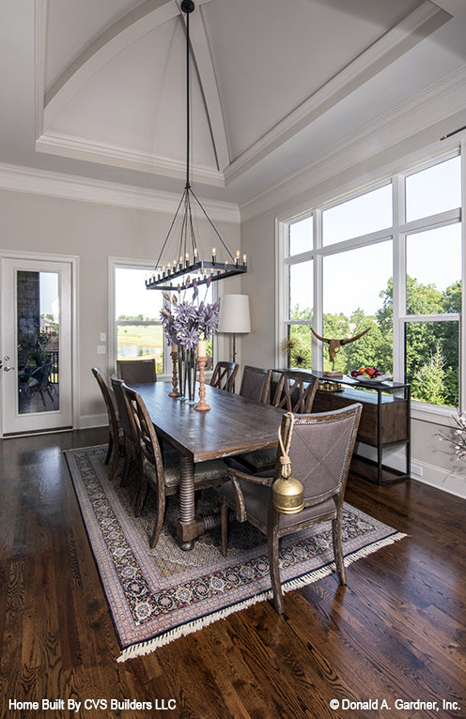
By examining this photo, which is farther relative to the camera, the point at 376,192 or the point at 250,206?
the point at 250,206

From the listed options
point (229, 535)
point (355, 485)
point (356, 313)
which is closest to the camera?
point (229, 535)

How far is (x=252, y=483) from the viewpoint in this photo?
2060mm

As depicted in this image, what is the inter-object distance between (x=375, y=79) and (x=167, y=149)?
105 inches

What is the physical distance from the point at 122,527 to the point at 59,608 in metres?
0.75

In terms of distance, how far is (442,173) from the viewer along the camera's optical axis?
10.3 feet

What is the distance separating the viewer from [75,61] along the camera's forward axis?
3503mm

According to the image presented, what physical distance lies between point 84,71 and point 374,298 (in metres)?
3.53

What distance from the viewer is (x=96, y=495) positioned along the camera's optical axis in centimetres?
302

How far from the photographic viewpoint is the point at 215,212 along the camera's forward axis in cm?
584

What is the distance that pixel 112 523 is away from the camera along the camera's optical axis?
258 centimetres

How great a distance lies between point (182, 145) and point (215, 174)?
1.83 feet

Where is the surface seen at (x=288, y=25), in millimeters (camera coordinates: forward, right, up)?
(3211, 481, 2874)

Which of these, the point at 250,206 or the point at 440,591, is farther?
the point at 250,206

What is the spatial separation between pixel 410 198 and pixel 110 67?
10.6ft

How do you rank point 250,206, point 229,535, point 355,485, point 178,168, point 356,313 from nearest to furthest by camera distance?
point 229,535 → point 355,485 → point 356,313 → point 178,168 → point 250,206

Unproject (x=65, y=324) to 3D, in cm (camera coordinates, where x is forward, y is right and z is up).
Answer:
(493, -222, 47)

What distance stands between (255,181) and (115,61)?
2.02m

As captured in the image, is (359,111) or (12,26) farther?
(359,111)

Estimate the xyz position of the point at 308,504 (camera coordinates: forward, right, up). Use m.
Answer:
(1.77, 0.36, -0.69)

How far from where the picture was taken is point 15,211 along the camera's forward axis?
460 centimetres

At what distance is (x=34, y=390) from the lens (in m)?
4.82

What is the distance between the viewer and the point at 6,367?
4.59 meters
